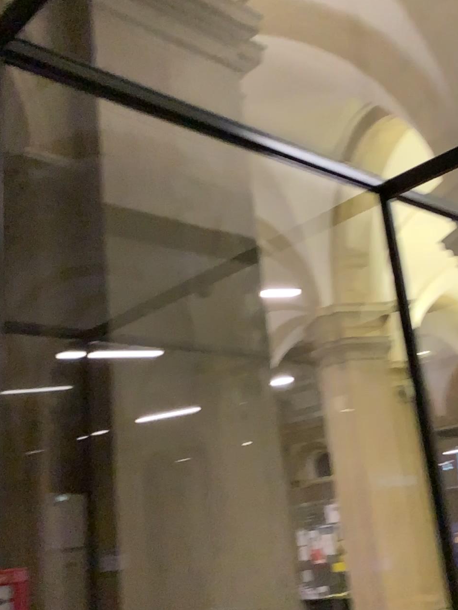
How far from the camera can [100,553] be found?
2.63 m

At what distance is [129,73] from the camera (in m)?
2.59

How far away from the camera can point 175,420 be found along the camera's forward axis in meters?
2.83

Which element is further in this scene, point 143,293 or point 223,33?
point 143,293

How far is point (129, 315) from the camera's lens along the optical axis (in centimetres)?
298

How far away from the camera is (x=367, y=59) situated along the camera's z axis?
8.83ft

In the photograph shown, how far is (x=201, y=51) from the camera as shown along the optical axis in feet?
8.33

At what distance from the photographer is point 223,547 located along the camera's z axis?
2.85m

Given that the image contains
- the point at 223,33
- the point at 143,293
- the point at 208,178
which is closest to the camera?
the point at 223,33

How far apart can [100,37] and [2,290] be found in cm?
110

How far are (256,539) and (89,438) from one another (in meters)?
0.75

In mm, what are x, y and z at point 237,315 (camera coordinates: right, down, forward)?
(36, 43, 3195)

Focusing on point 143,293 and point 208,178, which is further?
point 208,178

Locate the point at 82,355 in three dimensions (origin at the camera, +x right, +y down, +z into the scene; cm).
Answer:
(-54, 18, 285)

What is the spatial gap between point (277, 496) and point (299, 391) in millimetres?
431

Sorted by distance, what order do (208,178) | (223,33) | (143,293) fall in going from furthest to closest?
(208,178)
(143,293)
(223,33)

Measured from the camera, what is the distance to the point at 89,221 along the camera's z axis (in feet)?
9.77

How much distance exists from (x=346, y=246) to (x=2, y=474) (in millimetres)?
1748

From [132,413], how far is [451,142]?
1.79 m

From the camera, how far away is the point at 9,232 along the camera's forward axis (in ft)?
10.5

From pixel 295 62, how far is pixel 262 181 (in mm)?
797

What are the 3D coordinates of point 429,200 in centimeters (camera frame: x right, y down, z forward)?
(98, -51, 373)
